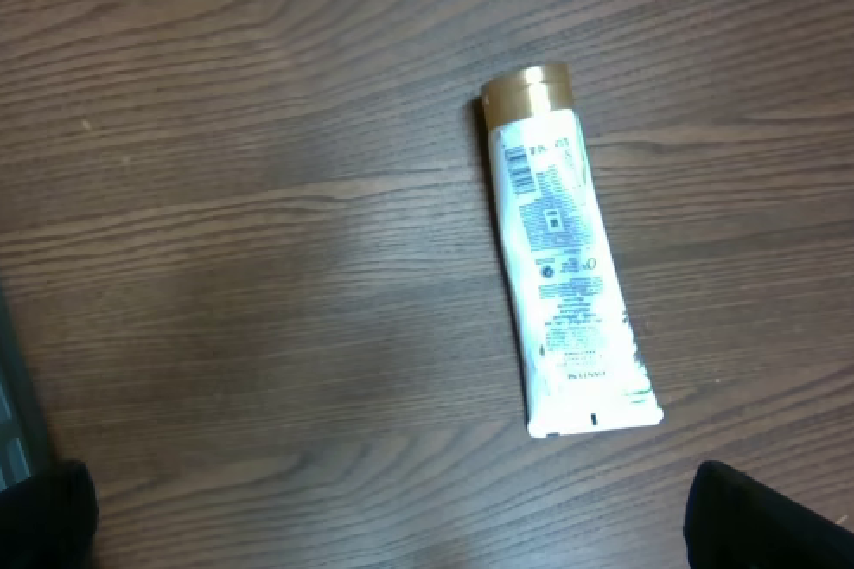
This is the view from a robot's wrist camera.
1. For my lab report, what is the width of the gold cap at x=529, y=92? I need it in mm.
A grasp on the gold cap at x=529, y=92 requires a jaw opening of about 24 mm.
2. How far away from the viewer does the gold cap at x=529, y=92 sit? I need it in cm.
The gold cap at x=529, y=92 has a depth from the camera of 29.3 cm.
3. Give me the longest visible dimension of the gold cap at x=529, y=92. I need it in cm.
Measured end to end, the gold cap at x=529, y=92 is approximately 4.7 cm.
